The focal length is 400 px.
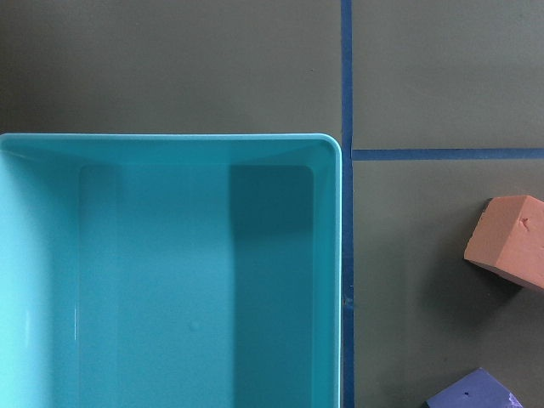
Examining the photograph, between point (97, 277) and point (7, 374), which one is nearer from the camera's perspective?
point (7, 374)

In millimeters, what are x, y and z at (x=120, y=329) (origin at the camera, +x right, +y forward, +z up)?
(-142, 370, -115)

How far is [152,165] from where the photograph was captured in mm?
369

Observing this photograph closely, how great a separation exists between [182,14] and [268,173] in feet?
0.56

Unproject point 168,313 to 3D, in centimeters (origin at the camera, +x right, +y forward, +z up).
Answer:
(-9.7, 36.8, -10.0)

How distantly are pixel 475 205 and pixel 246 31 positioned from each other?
264mm

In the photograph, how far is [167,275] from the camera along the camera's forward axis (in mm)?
368

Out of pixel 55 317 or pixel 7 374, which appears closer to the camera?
pixel 7 374

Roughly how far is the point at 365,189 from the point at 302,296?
4.49 inches

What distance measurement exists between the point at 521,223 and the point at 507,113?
0.12m

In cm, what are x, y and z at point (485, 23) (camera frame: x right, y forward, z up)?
(19.5, 36.1, 16.8)

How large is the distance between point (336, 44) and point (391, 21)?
0.06 meters

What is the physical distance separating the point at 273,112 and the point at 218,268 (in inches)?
6.03

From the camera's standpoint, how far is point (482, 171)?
0.36 metres

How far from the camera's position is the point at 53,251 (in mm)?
344

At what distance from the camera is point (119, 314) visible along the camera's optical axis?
1.213 ft

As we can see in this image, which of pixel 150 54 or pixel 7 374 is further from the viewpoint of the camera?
pixel 150 54

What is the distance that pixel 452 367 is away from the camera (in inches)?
14.29

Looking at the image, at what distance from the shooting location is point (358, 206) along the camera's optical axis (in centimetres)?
36.5

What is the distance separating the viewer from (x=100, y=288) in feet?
1.21

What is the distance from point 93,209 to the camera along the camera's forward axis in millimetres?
370
